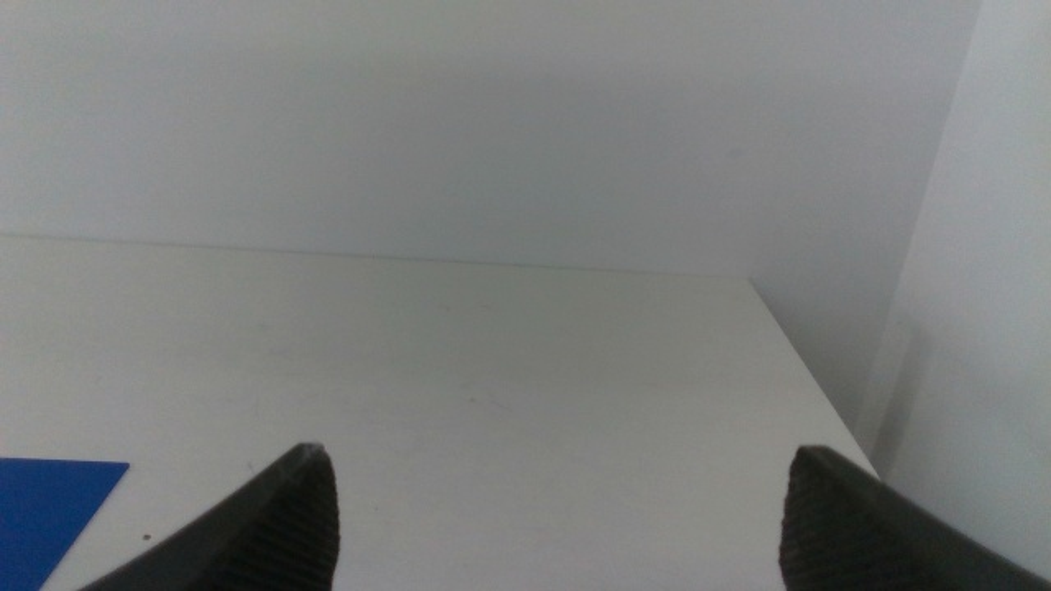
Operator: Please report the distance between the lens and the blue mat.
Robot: Its depth is about 0.356 metres.
